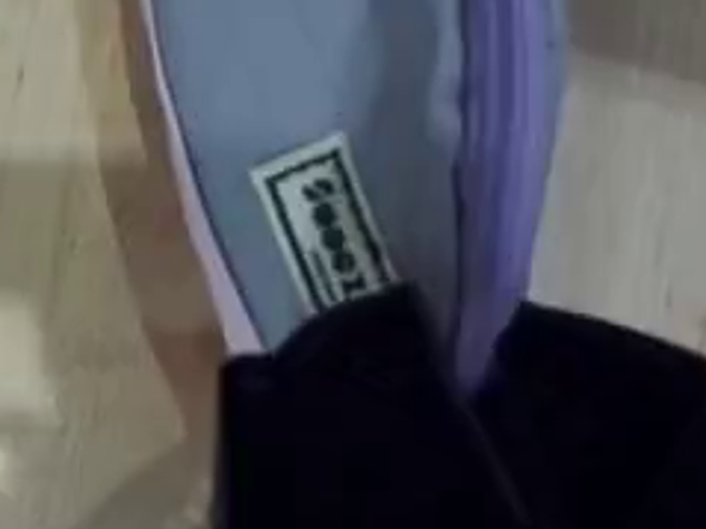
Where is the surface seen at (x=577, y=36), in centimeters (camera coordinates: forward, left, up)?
(29.8, -5.9, 6.1)

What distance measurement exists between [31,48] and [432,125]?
0.365 feet

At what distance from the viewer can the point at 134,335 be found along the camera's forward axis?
9.96 inches

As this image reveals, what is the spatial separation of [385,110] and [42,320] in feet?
0.331

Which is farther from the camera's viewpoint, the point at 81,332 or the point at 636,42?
the point at 636,42

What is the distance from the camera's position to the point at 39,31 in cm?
25.2

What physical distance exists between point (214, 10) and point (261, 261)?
4.9cm

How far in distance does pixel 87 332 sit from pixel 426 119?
0.103m

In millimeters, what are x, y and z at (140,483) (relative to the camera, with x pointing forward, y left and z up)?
(251, 50, -52)

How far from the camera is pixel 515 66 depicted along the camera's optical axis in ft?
0.608

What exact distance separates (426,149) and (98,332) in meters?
0.099

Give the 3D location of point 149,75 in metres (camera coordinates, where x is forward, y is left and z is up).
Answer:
(0.259, 0.050, 0.046)

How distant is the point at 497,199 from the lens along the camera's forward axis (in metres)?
0.184

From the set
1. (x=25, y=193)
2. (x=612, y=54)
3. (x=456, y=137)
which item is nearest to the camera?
(x=456, y=137)

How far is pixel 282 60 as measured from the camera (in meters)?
0.203

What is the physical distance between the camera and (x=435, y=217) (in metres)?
0.194

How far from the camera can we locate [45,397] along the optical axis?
24.5 cm

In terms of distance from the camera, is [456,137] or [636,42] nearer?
[456,137]

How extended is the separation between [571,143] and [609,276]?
0.036 m

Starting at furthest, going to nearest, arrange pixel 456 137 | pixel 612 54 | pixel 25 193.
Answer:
pixel 612 54
pixel 25 193
pixel 456 137

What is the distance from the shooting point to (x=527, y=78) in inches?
7.29

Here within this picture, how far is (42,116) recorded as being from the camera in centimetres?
25.1
